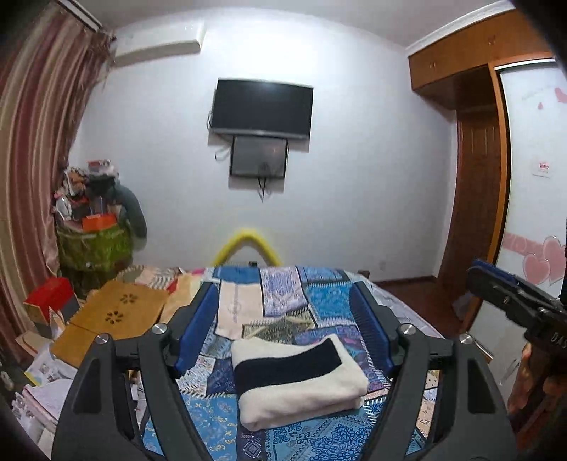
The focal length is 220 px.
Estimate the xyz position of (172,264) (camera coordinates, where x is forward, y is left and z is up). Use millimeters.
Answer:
(1628, 932, -296)

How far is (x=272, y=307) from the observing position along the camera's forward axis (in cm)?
75.9

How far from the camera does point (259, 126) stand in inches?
56.51

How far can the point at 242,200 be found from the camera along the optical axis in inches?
63.52

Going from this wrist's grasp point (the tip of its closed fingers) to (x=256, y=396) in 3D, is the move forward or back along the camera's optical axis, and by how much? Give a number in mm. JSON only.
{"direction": "forward", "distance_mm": 142}

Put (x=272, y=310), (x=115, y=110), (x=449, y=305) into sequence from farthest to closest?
(x=449, y=305)
(x=115, y=110)
(x=272, y=310)

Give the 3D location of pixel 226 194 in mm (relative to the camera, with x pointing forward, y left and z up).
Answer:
(1582, 436, 259)

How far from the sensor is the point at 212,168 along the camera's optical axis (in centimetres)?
152.1

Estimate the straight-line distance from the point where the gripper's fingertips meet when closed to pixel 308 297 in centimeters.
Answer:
71.2

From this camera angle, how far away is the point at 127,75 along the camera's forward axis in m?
1.173

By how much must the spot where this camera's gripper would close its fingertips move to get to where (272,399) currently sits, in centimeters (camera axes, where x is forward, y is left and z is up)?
(13.6, 1.9, -23.5)

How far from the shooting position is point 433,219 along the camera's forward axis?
6.452 feet

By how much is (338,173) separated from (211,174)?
0.992 metres

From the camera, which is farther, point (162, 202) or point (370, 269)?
point (370, 269)

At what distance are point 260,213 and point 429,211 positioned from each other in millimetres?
1730

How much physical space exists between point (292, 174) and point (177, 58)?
1.443 meters

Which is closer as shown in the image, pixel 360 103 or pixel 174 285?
pixel 174 285

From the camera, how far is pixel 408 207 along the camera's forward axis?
1869mm

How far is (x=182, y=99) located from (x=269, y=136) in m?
0.777

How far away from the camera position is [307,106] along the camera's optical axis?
145.4 cm

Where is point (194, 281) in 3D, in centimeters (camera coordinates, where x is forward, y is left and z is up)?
(81.5, 36.8, -21.6)

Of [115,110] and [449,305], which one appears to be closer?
[115,110]

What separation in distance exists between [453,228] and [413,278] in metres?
0.736

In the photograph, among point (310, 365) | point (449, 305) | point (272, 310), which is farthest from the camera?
point (449, 305)

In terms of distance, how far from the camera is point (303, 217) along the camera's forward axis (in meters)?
1.717

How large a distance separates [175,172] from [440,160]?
8.349 ft

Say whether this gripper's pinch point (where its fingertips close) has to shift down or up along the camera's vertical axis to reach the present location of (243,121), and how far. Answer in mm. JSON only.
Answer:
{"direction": "up", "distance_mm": 804}
